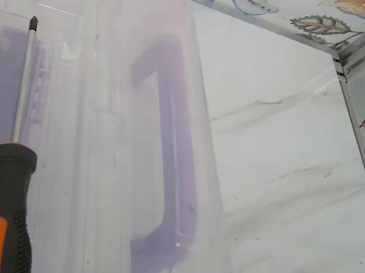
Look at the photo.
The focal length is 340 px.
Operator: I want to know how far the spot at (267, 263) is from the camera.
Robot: It's roughly 15.9 in from the lens.
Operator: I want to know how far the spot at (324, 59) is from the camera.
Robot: It's roughly 25.0 in from the lens.
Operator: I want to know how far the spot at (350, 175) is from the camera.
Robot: It's roughly 21.1 in from the lens.
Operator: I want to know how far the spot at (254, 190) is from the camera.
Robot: It's roughly 17.3 in from the lens.
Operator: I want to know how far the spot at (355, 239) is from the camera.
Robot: It's roughly 19.1 in from the lens.
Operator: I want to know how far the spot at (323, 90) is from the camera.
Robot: It's roughly 23.5 in from the lens.
